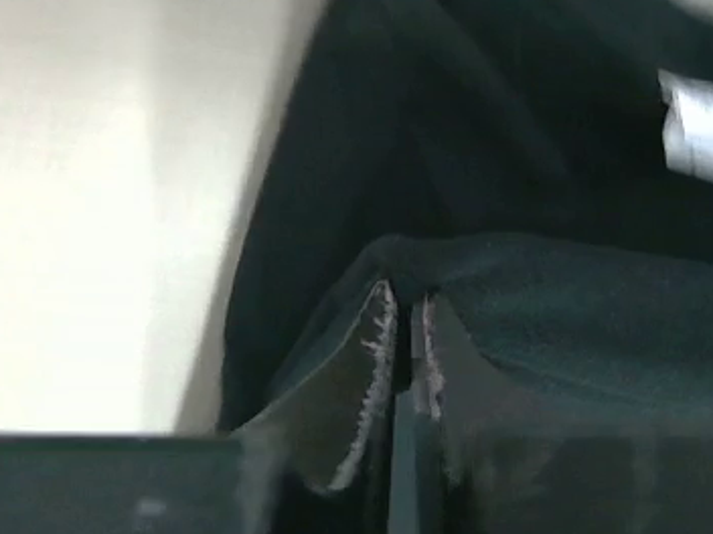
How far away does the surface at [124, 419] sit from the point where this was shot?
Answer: The surface at [124, 419] sits about 29.5 centimetres away.
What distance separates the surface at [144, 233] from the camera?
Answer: Depth: 26.3 centimetres.
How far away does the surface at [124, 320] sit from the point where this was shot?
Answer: The camera is 27.6 centimetres from the surface at [124, 320].
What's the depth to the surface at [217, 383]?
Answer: 29.5 centimetres or so.
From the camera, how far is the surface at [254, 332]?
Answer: It's 28.2 centimetres away.
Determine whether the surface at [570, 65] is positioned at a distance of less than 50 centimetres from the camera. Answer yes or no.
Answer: yes
